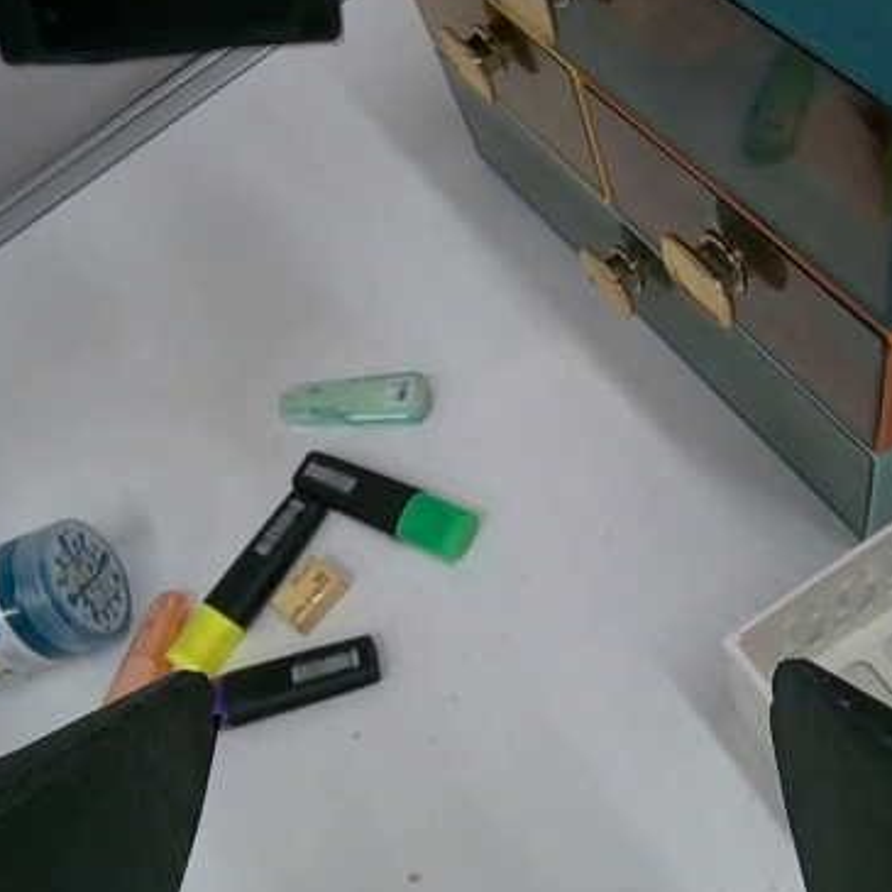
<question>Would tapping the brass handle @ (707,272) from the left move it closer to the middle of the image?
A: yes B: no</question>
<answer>B</answer>
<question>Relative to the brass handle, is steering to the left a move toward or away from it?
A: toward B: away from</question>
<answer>B</answer>
